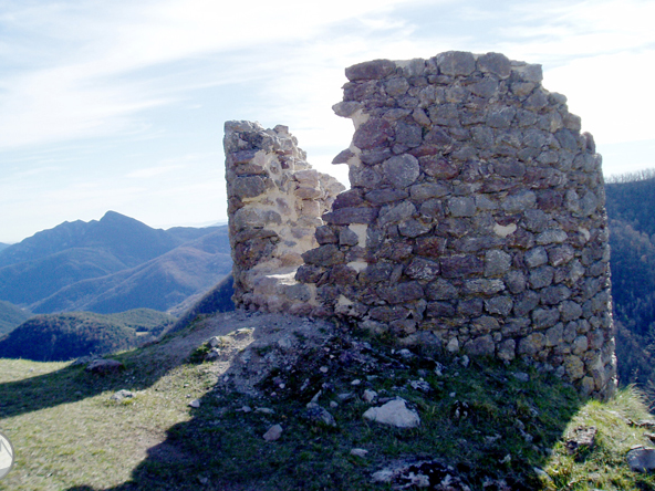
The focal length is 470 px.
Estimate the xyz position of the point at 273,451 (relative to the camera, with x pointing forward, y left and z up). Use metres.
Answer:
(3.16, 0.36, -1.38)

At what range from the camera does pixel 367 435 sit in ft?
11.0

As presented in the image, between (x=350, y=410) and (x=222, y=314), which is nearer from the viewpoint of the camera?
(x=350, y=410)

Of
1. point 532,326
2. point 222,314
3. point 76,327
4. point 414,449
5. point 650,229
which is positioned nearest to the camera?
point 414,449

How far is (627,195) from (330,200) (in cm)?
5320

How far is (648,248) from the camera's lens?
4230cm

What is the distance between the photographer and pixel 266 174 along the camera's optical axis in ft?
20.3

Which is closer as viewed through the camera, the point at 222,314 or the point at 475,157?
the point at 475,157

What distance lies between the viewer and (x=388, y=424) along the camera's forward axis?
3.51m

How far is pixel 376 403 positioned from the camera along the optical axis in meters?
3.75

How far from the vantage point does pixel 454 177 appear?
4939 mm

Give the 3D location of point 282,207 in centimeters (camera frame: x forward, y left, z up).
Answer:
(653, 62, 53)

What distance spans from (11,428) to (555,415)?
4.16 meters

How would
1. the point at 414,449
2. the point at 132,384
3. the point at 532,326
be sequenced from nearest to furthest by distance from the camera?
the point at 414,449 → the point at 132,384 → the point at 532,326

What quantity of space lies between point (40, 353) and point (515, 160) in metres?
30.3

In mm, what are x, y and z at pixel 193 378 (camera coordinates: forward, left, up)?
(4307, 1230, -1219)

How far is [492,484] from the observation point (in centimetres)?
292

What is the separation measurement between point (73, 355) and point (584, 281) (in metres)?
29.2

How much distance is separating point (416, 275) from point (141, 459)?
305 centimetres

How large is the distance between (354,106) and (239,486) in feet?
12.4

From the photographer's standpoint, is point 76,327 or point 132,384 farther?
point 76,327

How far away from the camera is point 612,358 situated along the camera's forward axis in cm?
591

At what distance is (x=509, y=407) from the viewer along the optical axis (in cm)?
391
